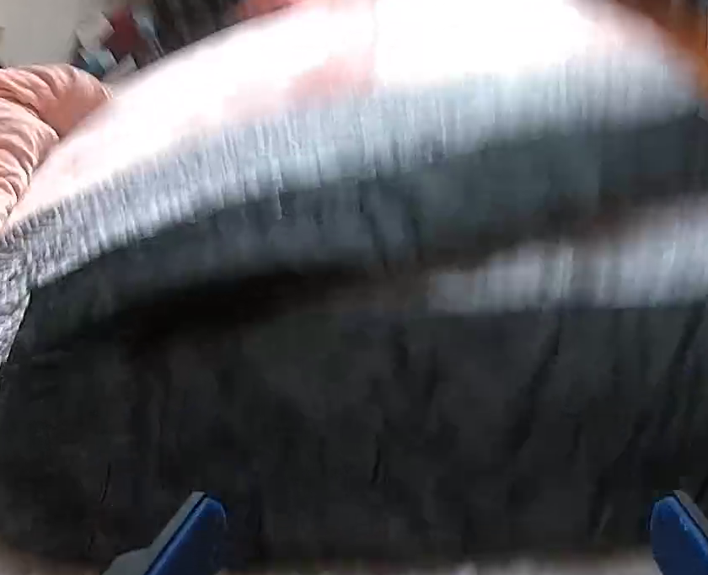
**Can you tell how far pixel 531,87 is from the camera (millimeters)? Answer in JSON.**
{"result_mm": 711}

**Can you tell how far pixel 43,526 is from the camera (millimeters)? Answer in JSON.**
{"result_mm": 370}

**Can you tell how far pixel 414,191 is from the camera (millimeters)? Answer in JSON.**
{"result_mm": 519}

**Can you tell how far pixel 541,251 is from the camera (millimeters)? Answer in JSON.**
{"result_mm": 435}

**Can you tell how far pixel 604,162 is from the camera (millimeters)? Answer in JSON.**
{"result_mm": 504}

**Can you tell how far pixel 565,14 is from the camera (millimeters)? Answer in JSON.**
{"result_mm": 965}

